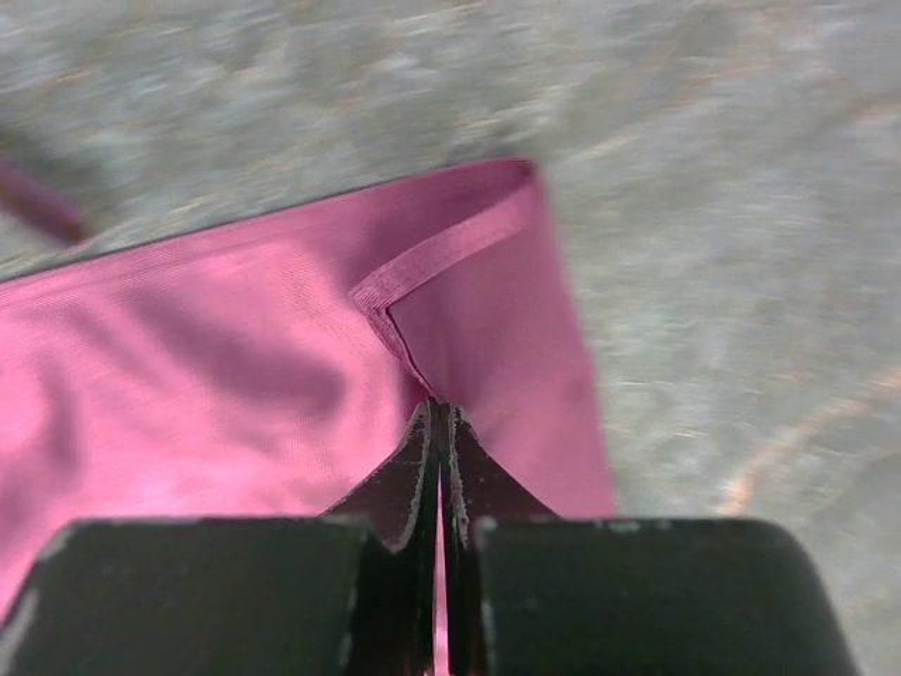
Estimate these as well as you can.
For the fingertips to be even with the cloth located at <235, 369>, the arm must advance 2 centimeters.
To be in line with the cloth located at <235, 369>, the fingertips should slide 6 centimeters left.
